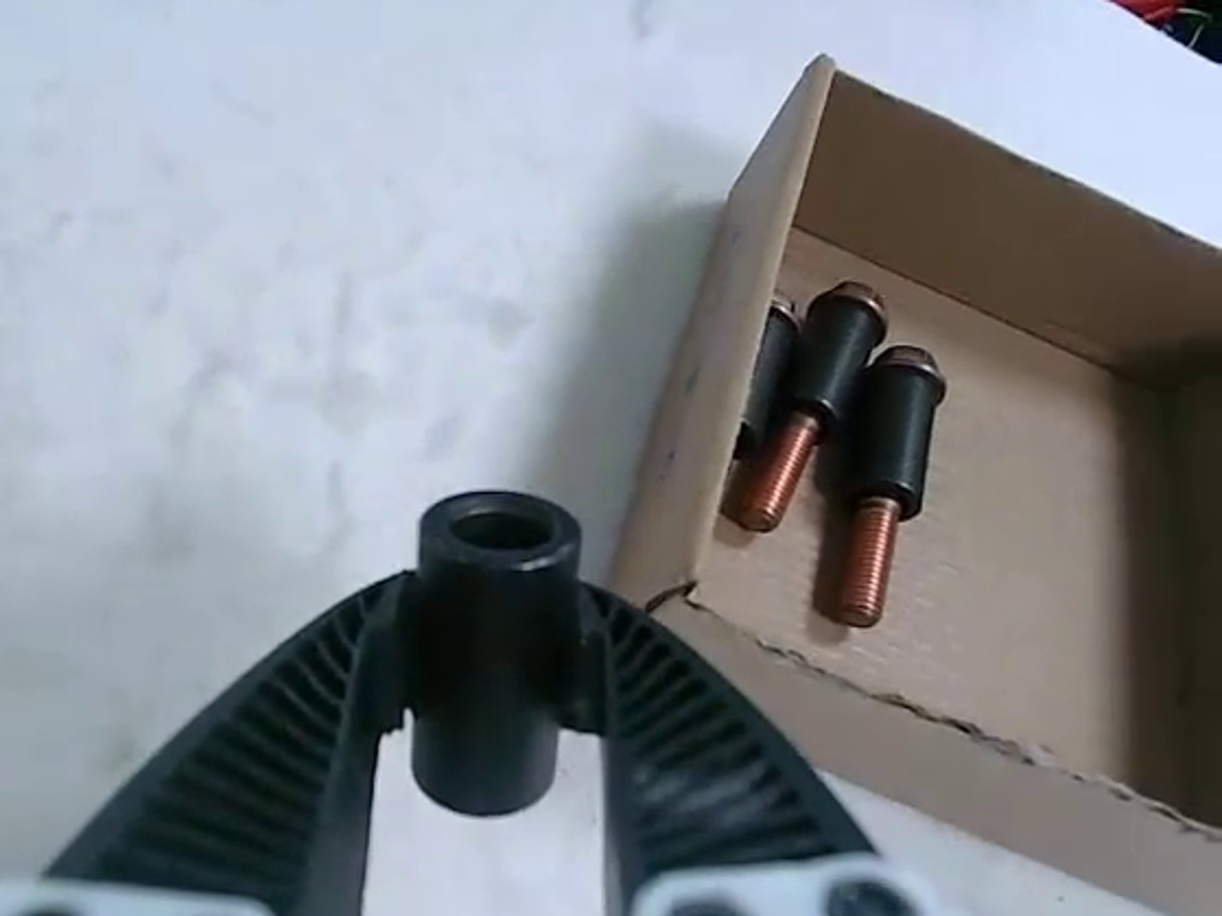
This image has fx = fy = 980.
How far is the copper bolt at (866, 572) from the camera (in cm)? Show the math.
Physical size ≈ 3.1 cm
Endpoints: (856, 627), (881, 498)
Apparent size = √((881 - 856)² + (627 - 498)²) = 131 px
Depth = focal length · physical size / apparent size = 980 · 3.1 / 131 = 23.2 cm
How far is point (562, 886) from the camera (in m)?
0.182
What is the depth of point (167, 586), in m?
0.190
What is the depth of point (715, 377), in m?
0.195
